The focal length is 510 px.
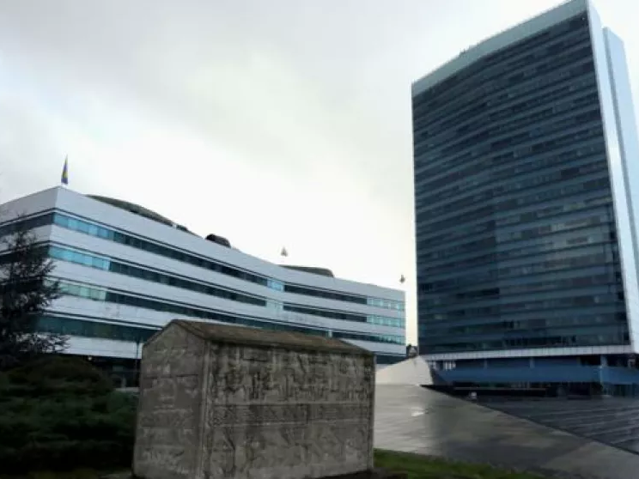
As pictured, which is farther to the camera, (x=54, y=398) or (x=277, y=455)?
(x=54, y=398)

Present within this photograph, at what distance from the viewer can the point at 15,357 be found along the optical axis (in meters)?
29.0

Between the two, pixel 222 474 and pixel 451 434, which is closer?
pixel 222 474

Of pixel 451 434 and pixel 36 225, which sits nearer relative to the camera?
pixel 451 434

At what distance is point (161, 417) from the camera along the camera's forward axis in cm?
924

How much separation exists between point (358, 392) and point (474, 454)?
771 cm

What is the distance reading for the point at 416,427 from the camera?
2375 cm

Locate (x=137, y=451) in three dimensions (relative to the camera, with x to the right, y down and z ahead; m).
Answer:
(-3.37, 3.97, 9.74)

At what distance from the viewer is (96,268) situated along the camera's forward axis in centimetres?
5723

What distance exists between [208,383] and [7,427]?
194 inches

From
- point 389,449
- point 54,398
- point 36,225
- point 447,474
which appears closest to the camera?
point 447,474

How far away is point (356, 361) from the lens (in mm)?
11040

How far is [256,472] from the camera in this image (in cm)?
888

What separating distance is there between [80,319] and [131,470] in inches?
1955

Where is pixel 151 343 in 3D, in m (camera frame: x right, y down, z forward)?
(-3.16, 1.98, 9.85)

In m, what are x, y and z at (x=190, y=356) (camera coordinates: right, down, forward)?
(-2.19, 2.00, 8.83)

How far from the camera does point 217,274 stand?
74614 mm

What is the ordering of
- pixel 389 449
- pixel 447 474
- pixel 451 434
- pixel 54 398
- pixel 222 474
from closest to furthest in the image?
pixel 222 474 < pixel 447 474 < pixel 54 398 < pixel 389 449 < pixel 451 434

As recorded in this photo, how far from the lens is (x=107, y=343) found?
5744 cm

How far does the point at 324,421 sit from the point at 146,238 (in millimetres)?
57810

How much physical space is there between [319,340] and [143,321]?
183ft

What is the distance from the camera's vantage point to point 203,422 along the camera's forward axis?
8350mm

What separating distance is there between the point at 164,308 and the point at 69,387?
165 feet
